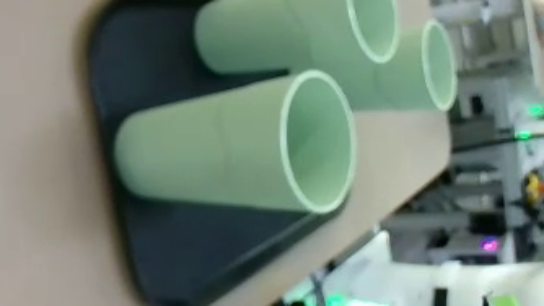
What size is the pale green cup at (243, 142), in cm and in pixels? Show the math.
True size ≈ 17.2 cm
Edges: (116, 142), (355, 142)
Apparent size = 355 - 116 = 239 px
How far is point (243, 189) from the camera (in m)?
0.36
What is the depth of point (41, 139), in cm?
38.1
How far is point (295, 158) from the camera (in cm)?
41.6
